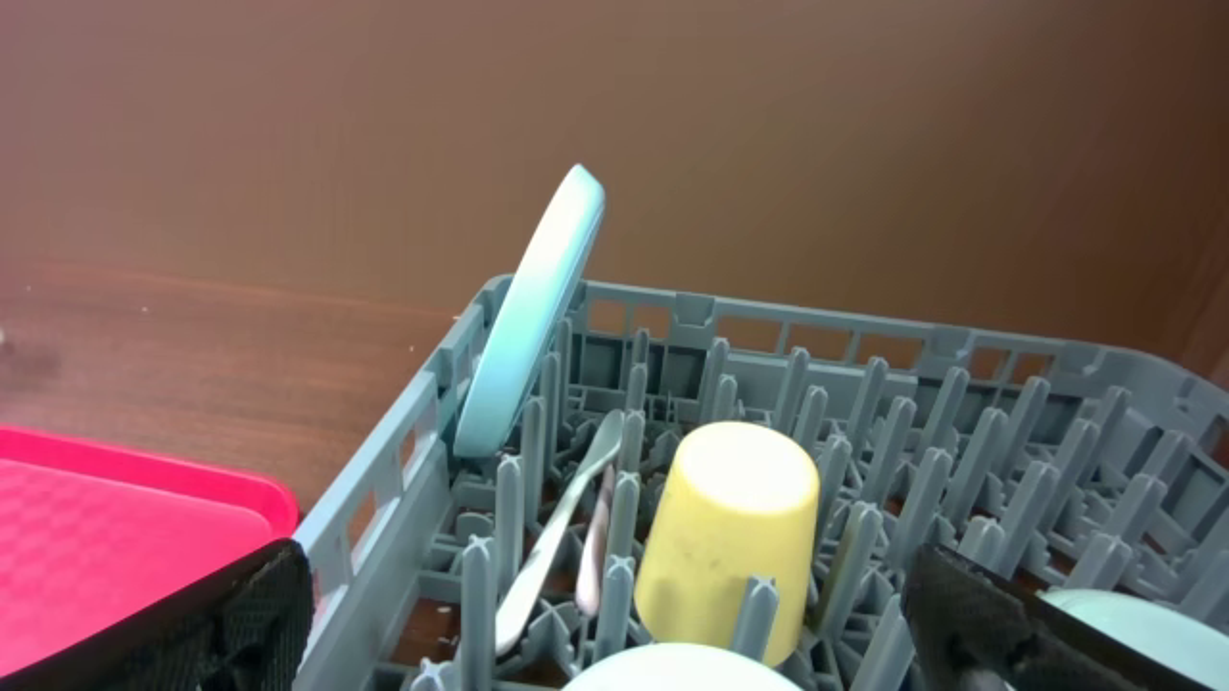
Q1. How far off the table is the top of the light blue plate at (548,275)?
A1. Its top is 0.193 metres up.

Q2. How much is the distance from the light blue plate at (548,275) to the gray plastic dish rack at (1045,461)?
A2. It's about 0.394 metres.

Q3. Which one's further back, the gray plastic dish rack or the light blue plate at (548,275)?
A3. the gray plastic dish rack

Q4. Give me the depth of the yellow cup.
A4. Close to 0.226 metres.

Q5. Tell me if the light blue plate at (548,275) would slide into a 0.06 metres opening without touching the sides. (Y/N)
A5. Y

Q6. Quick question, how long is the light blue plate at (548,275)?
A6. I make the light blue plate at (548,275) about 0.151 metres.

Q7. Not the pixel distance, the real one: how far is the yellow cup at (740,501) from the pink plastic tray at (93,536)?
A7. Somewhere around 0.337 metres.

